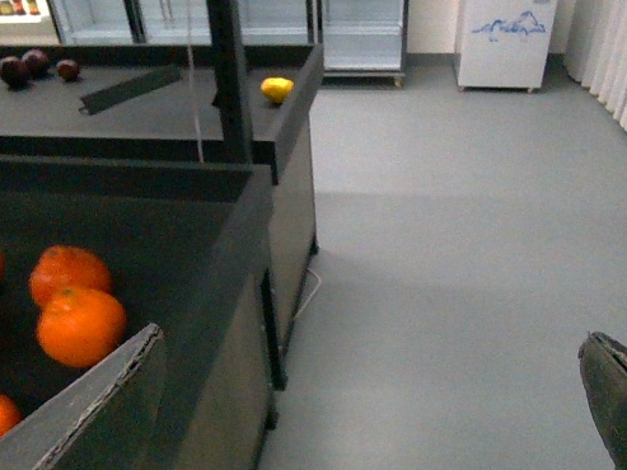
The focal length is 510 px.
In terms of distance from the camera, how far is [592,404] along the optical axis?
95 millimetres

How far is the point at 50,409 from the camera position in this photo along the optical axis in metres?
0.074

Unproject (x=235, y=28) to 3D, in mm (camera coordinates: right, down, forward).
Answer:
(-131, -350, 858)

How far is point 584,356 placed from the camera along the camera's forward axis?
97 mm

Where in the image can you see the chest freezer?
[511,19]

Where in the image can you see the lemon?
(276, 89)

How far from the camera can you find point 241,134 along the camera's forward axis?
0.891 metres

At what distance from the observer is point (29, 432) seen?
0.072m

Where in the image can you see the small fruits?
[13, 67]

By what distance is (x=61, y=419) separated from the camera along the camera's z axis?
0.240ft

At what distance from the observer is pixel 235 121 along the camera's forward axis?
3.025ft

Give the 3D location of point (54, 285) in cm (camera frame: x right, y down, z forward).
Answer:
(-35.1, 6.8, 69.5)

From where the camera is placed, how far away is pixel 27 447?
69 millimetres
